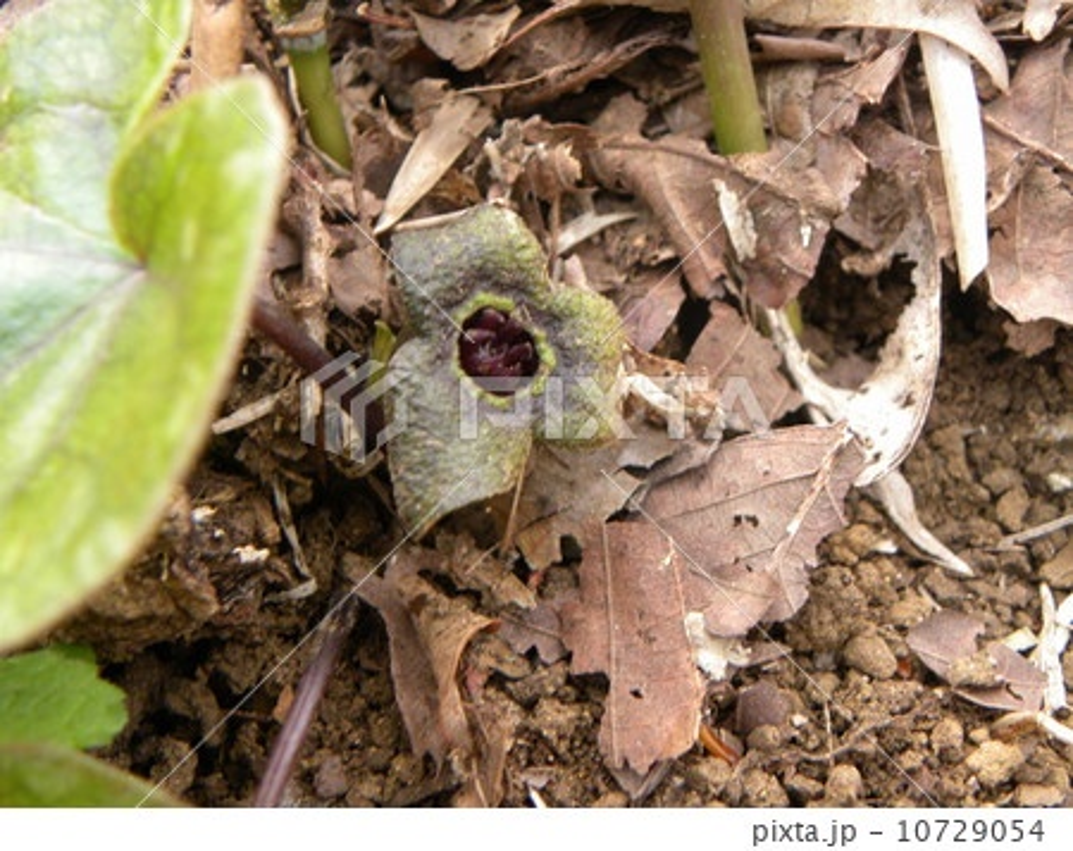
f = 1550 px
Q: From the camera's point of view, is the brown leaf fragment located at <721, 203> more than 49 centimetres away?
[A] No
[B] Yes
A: [A] No
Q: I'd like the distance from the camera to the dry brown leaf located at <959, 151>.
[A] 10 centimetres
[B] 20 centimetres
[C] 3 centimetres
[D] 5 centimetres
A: [B] 20 centimetres
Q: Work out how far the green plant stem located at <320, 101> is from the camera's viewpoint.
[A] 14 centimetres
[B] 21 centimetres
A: [B] 21 centimetres
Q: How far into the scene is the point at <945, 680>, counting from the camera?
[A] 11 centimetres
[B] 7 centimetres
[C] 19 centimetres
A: [C] 19 centimetres
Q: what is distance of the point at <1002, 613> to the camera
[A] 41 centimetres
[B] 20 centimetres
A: [B] 20 centimetres
